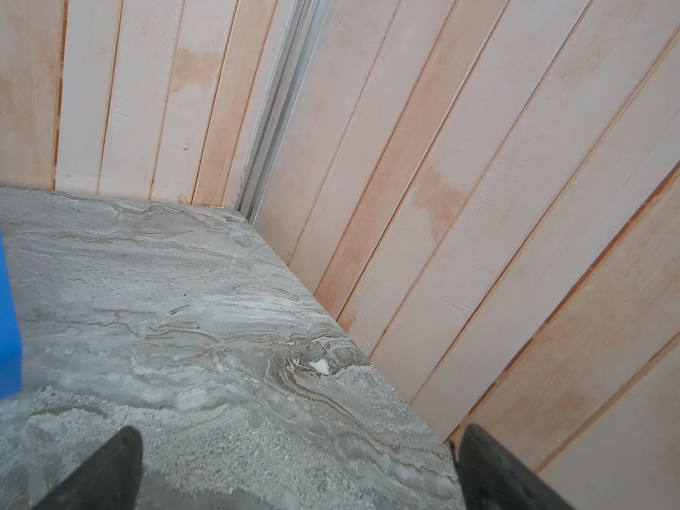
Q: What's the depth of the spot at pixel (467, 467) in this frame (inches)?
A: Maybe 3.7 inches.
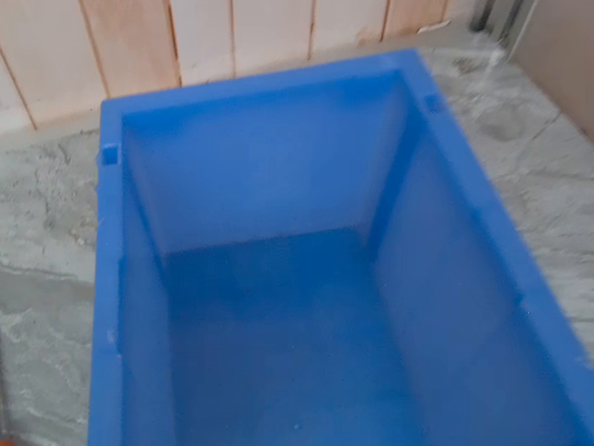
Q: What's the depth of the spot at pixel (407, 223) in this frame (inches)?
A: Maybe 10.1 inches.
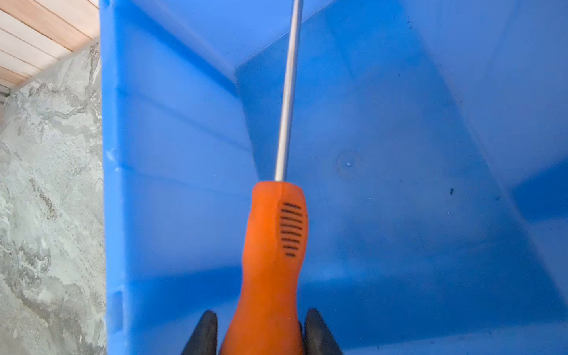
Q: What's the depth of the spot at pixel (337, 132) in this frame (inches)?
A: Maybe 6.9 inches.
